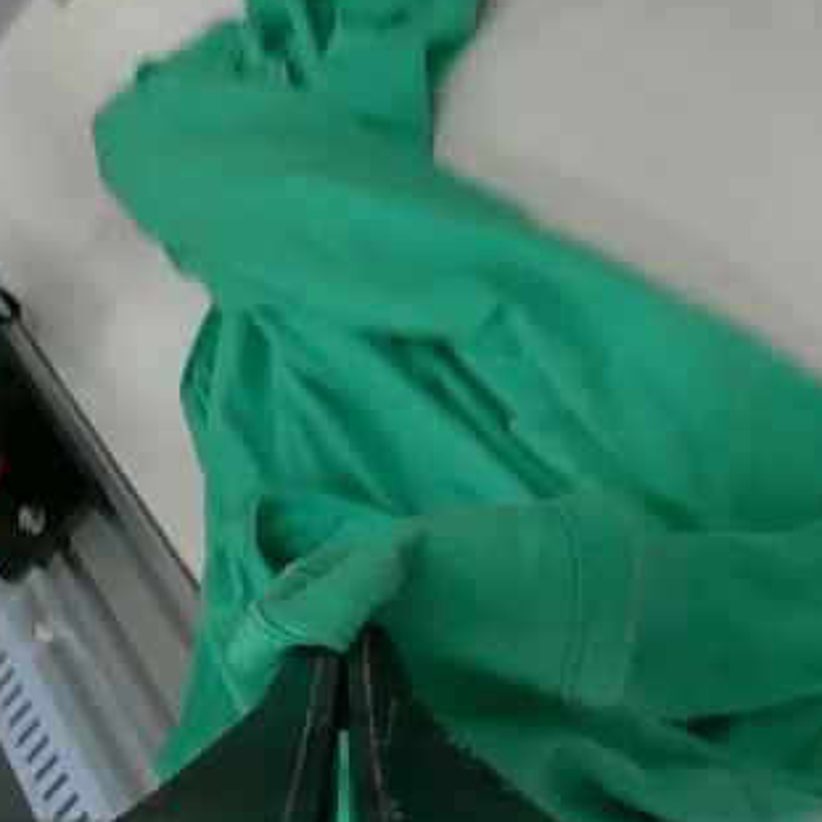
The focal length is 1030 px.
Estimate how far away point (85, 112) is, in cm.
59.9
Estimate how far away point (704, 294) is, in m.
0.377
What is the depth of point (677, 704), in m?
0.273
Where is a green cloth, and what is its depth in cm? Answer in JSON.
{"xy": [722, 635], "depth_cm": 27.5}
